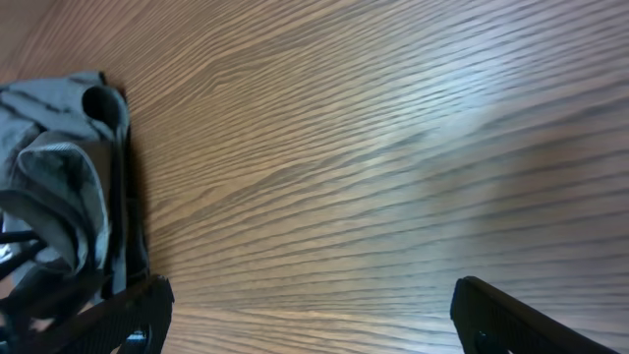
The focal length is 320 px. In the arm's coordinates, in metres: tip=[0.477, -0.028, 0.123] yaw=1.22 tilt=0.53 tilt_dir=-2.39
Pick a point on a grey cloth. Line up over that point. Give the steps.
Grey cloth: at (64, 114)
Where the gripper would land: (405, 195)
Gap right in the picture: about -0.361 m
Gap up in the picture: about 0.049 m
Picture right, in the arm's axes = (cos(yaw), sin(yaw)) = (cos(1.22), sin(1.22)) = (0.344, 0.939)
Picture up, in the arm's axes = (-sin(yaw), cos(yaw)) = (-0.939, 0.344)
Move = gap right * picture right + gap up * picture up = -0.361 * (0.344, 0.939) + 0.049 * (-0.939, 0.344) = (-0.170, -0.322) m
Target = tip + move = (0.477, -0.028) + (-0.170, -0.322) = (0.307, -0.350) m
Length of the move = sqrt((-0.170)^2 + (-0.322)^2) = 0.364 m
Already lined up (within 0.02 m)? 0.364 >= 0.02, so no
